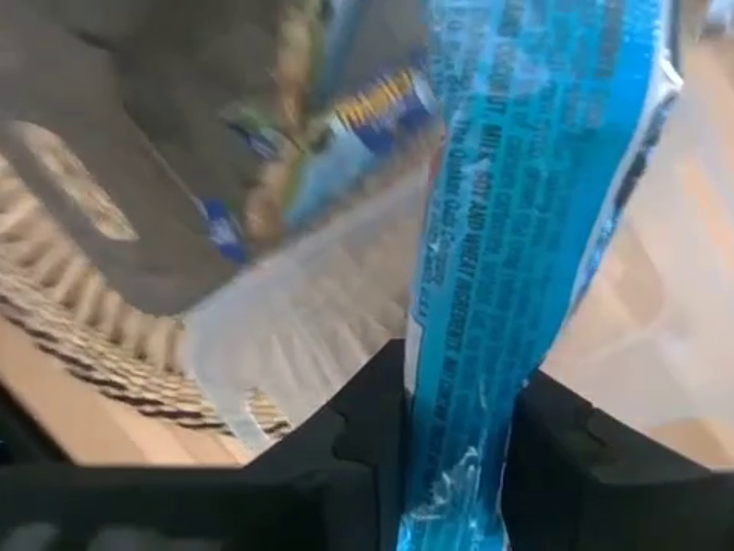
Q1. Which has the larger distance to the camera, the blue-wrapped bar at (x=528, y=230) or pixel (x=318, y=257)?
A1. Pixel (x=318, y=257)

Q2. i need the depth for pixel (x=295, y=135)
A2. 8.7 in

Q3. Give me the depth of pixel (x=323, y=256).
A3. 10.2 in

Q4. Could you tell me how far apart pixel (x=447, y=201) and pixel (x=295, y=135) really are?
A4. 6.8 in

Q5. Answer this for the image: pixel (x=447, y=201) closer to the camera than pixel (x=29, y=89)? Reply YES or NO.
A5. YES

Q6. How far is pixel (x=386, y=43) from where the picture was taken?
A6. 9.0 in

Q7. what is distance of pixel (x=216, y=104) to the camera
A7. 9.9 in

